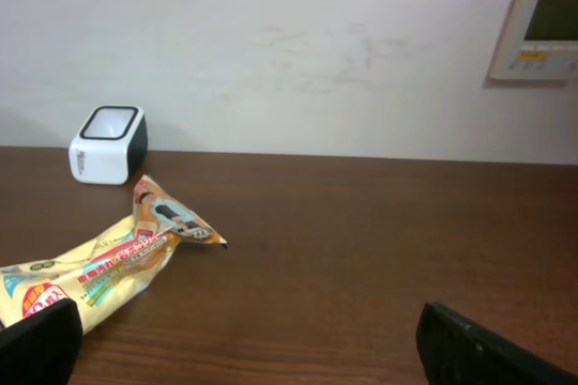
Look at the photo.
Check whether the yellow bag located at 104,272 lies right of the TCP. no
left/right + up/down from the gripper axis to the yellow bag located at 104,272 The gripper should go 12 centimetres to the left and 11 centimetres down.
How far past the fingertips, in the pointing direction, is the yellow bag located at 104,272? 17 centimetres ahead.
